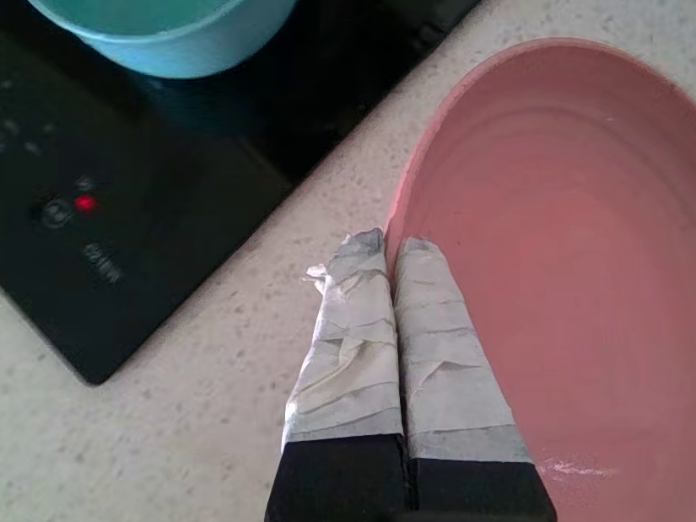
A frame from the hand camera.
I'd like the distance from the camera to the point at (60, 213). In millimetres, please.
250
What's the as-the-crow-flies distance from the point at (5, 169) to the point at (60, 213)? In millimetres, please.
36
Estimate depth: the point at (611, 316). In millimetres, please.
208
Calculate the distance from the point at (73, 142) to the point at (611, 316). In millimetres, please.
245
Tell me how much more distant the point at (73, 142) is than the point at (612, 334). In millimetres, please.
45
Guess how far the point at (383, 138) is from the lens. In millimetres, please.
249
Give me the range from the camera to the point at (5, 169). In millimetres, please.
253
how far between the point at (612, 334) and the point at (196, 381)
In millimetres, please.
175
